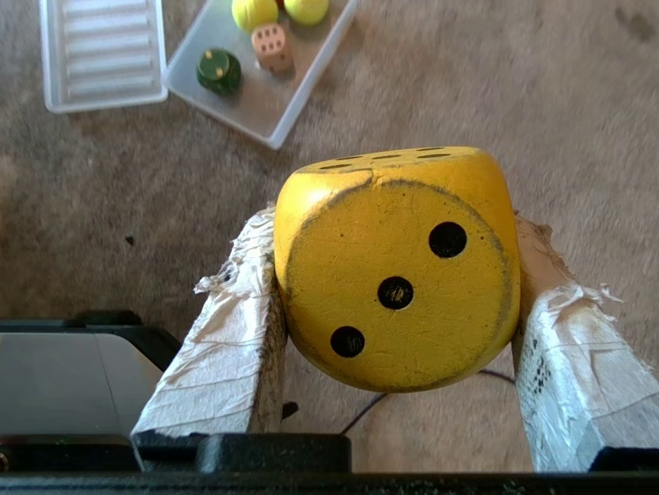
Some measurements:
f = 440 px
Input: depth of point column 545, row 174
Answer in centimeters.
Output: 66.7 cm
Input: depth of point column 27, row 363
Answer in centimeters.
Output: 42.6 cm
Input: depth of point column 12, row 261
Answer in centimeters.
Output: 70.9 cm
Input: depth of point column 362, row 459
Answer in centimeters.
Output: 64.2 cm
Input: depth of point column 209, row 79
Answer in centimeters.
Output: 66.2 cm
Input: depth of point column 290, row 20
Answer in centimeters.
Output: 69.4 cm
